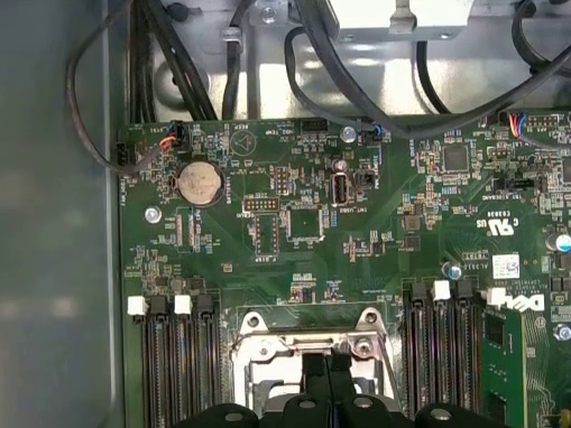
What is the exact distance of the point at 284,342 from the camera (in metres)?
0.21

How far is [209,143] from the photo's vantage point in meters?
0.21

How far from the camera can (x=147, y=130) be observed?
0.706 ft

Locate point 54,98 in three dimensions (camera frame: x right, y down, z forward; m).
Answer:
(-0.085, -0.043, 0.165)

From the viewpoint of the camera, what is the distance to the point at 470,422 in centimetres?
10.4

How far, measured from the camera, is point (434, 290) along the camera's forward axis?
0.638 feet

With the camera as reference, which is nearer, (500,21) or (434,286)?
(434,286)

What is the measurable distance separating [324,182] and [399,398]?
0.11 m

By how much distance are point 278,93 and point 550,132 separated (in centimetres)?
13.5

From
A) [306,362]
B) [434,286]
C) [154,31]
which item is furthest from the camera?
[154,31]

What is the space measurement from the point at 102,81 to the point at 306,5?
109mm

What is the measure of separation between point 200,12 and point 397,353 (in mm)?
199

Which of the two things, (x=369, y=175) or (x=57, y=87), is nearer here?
(x=57, y=87)

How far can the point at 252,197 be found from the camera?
0.21m

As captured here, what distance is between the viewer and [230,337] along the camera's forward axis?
213 millimetres

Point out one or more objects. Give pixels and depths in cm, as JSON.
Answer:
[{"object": "board", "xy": [315, 229], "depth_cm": 21.3}]

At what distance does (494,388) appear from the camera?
194 mm

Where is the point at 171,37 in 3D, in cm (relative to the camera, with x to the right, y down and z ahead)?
(-5.6, -8.7, 21.9)
